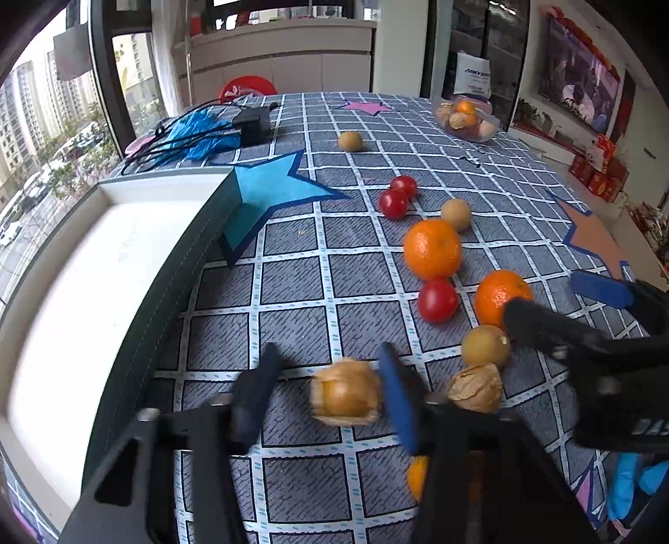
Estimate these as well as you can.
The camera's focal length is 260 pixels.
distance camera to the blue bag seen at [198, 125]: 11.1 inches.
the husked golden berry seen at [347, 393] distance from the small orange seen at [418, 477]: 1.8 inches.
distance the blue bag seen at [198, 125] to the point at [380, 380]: 15.2 inches.
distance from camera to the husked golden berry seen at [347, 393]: 3.7 inches.
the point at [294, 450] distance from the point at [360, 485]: 1.3 inches.
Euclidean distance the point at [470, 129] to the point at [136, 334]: 18.1 inches.
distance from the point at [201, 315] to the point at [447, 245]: 5.8 inches.
